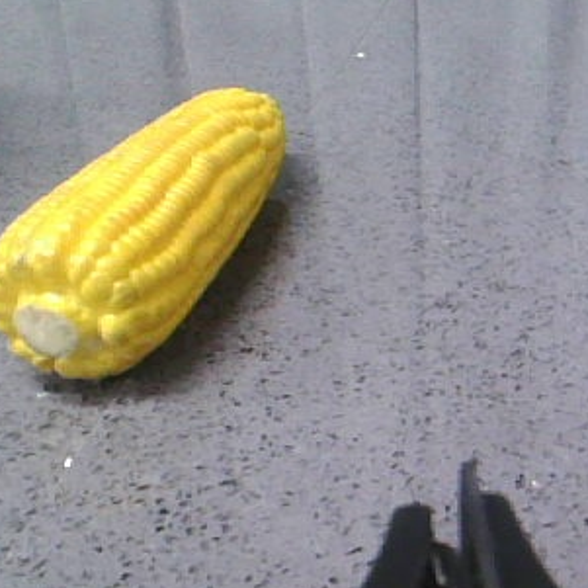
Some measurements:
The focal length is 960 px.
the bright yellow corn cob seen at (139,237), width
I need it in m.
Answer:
0.054m
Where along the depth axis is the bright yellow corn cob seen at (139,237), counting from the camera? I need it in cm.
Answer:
26.0cm
